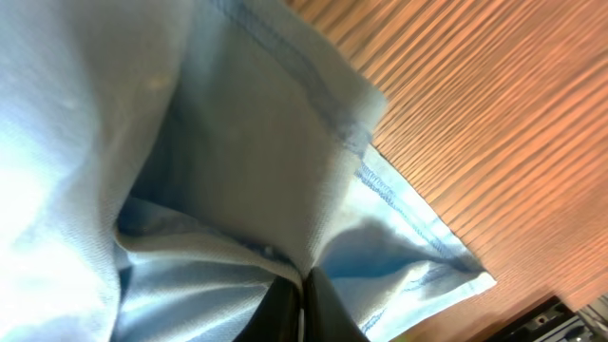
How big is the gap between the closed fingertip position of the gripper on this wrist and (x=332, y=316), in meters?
0.034

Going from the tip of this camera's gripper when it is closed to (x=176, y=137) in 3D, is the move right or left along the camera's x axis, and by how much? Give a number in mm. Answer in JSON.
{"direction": "left", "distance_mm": 51}

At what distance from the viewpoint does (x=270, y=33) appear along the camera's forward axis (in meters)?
0.110

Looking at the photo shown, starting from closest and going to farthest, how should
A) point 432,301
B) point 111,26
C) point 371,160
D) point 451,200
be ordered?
point 111,26, point 371,160, point 451,200, point 432,301

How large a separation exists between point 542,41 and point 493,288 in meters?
0.186

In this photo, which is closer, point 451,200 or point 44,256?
point 44,256

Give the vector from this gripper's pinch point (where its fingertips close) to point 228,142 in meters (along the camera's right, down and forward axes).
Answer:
(-0.030, -0.046, 0.034)

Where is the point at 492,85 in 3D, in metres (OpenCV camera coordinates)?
(0.088, -0.039, 0.140)

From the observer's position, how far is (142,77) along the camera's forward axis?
109mm

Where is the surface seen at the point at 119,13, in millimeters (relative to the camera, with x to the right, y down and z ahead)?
(-58, -50, 97)

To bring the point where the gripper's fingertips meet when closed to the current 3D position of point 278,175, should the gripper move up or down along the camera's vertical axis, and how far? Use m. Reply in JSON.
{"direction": "up", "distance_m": 0.032}

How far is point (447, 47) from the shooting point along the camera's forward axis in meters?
0.126

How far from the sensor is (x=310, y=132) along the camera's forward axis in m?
0.133

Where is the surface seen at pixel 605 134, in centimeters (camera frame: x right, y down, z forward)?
(17.4, -2.0, 17.5)

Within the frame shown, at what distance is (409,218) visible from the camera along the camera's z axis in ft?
0.573

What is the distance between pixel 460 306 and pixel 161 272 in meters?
0.222

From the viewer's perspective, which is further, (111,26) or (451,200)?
(451,200)

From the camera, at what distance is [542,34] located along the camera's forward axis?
133 mm

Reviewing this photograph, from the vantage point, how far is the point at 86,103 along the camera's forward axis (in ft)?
0.358

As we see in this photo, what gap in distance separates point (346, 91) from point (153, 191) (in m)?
0.095

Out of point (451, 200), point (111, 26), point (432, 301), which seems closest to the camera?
point (111, 26)

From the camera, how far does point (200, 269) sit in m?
0.162

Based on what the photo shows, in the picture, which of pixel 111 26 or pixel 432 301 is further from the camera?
pixel 432 301

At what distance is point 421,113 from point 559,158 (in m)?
0.103

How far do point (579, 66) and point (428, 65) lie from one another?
0.081 metres

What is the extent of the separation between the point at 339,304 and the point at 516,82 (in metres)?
0.138

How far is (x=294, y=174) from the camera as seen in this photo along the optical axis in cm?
14.2
